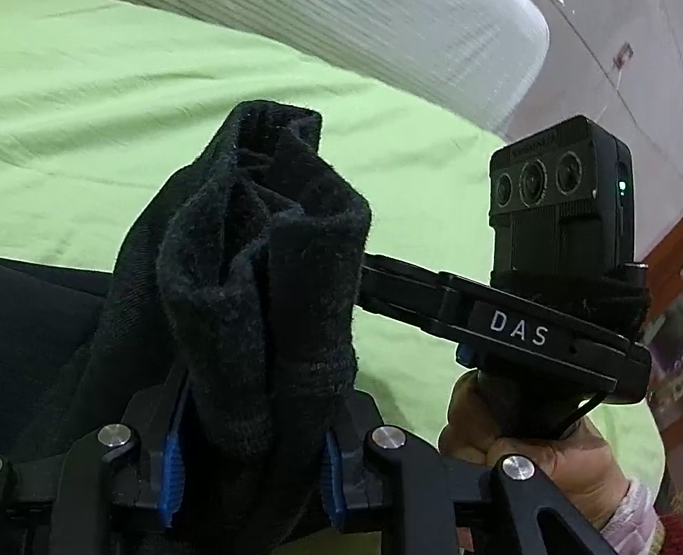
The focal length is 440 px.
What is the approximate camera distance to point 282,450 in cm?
9.0

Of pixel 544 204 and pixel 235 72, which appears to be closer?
pixel 544 204

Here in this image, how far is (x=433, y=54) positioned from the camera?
65.4cm

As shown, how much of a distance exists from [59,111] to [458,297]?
315 mm

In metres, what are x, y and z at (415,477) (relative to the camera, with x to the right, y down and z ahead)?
(0.015, 0.036, 0.072)

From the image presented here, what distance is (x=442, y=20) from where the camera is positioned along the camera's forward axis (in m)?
0.620

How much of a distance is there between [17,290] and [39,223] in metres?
0.105

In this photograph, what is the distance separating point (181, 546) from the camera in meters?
0.108

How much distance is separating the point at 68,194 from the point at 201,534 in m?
0.241

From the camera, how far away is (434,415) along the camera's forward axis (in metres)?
0.327

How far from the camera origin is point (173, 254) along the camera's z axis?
7.5cm

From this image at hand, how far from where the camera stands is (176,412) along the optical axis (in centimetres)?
8.6

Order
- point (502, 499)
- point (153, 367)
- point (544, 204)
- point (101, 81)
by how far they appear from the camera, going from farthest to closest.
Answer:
point (101, 81) → point (544, 204) → point (153, 367) → point (502, 499)

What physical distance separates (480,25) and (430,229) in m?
0.458

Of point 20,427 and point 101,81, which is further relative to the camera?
point 101,81

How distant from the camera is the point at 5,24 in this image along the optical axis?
0.261 metres

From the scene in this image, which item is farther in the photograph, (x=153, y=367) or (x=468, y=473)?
(x=153, y=367)

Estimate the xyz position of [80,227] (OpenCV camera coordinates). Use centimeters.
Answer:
(-16.5, -3.0, 24.0)

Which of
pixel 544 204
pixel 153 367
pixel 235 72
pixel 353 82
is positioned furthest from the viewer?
pixel 353 82

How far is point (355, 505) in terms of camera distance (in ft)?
0.231

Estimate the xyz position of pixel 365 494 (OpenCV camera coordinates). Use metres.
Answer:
(0.006, 0.040, 0.073)

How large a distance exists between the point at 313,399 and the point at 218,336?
0.023 m
